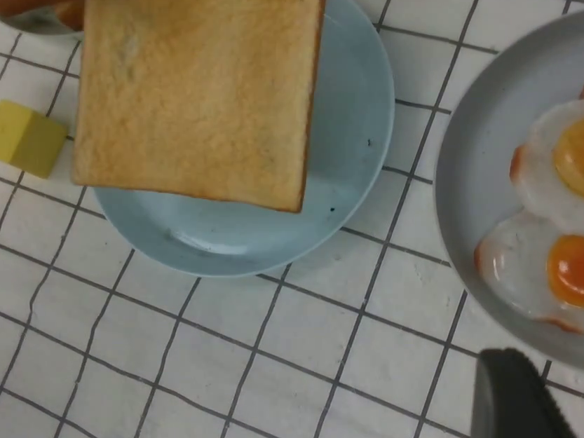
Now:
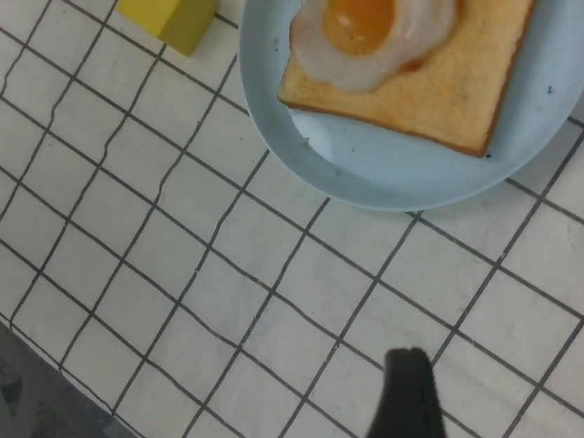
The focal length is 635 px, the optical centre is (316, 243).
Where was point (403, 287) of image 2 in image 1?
[281, 351]
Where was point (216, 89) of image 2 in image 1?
[76, 203]
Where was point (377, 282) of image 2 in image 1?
[256, 352]
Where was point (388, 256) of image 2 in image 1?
[262, 325]
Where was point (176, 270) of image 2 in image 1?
[56, 387]
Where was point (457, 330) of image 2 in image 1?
[338, 382]
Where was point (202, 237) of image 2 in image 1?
[78, 347]
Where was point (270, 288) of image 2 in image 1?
[153, 382]
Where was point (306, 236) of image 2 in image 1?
[180, 322]
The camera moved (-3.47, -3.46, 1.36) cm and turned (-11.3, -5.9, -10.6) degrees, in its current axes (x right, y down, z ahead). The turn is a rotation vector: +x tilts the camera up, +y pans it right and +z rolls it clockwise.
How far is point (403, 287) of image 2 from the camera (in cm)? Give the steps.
Same point in image 1: (281, 351)
Lens distortion: small
With the camera's turn undone = (281, 351) rotated by (11.3, 5.9, 10.6) degrees = (339, 223)
Disparity in x = 339 - 403 = -64 px
Pixels from centre = 339 - 316 = 23 px
Depth = (focal length * move right - pixels from centre * move ahead) / disparity = (635 * (-3.47) - 23 * 1.36) / (-64) = (-2203.45 - 31.28) / (-64) = -2234.73 / (-64) = 34.9 cm
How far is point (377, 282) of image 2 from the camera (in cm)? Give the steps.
Same point in image 1: (256, 352)
Lens distortion: small
With the camera's turn undone = (256, 352) rotated by (11.3, 5.9, 10.6) degrees = (315, 219)
Disparity in y = 219 - 282 = -63 px
Pixels from centre = 219 - 243 = -24 px
Depth = (focal length * move down - pixels from centre * move ahead) / disparity = (635 * (-3.46) - (-24) * 1.36) / (-63) = (-2197.1 - (-32.64)) / (-63) = -2164.46 / (-63) = 34.4 cm
